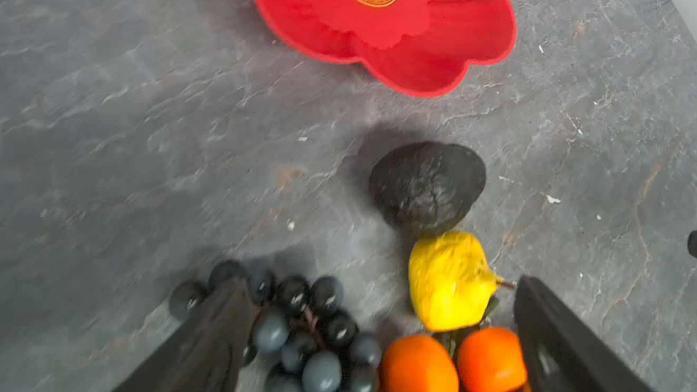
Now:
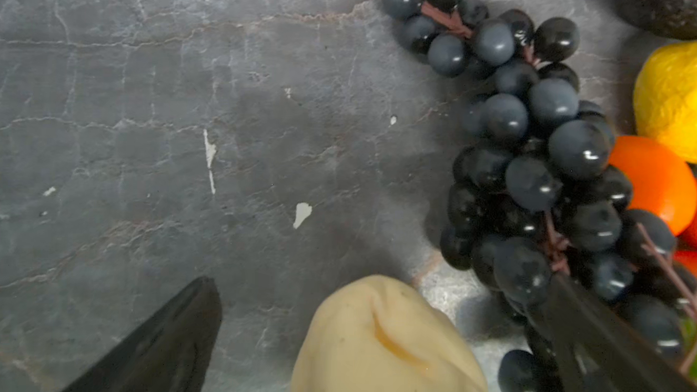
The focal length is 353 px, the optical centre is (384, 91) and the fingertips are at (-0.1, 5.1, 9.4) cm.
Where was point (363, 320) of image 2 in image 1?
out of view
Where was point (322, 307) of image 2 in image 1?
out of view
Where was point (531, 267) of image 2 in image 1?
out of view
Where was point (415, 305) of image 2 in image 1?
out of view
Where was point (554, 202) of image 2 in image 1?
out of view
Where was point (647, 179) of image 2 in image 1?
[416, 383]
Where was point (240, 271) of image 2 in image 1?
out of view
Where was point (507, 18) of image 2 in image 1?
[281, 298]
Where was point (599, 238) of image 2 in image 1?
out of view
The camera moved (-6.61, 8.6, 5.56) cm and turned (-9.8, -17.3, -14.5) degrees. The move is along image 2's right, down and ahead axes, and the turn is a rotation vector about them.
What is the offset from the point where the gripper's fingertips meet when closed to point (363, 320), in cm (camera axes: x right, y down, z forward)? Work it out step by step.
Same point in image 1: out of view, so can't triangulate
Depth by eye ≈ 11.0 cm
Right of the camera ≈ -0.7 cm
Down from the camera ≈ 6.6 cm
From the fingertips = (right, down, depth) - fingertips = (-0.7, 6.6, 11.0) - (-0.1, 5.1, 9.4) = (-0.6, 1.5, 1.6) cm
Is that point where the fingertips would close? no
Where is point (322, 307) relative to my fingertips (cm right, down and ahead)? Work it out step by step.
Same point in image 1: out of view, so can't triangulate
Depth by eye ≈ 12.0 cm
Right of the camera ≈ -2.1 cm
Down from the camera ≈ 6.9 cm
From the fingertips = (right, down, depth) - fingertips = (-2.1, 6.9, 12.0) - (-0.1, 5.1, 9.4) = (-2.0, 1.8, 2.6) cm
Is that point where the fingertips would close? no
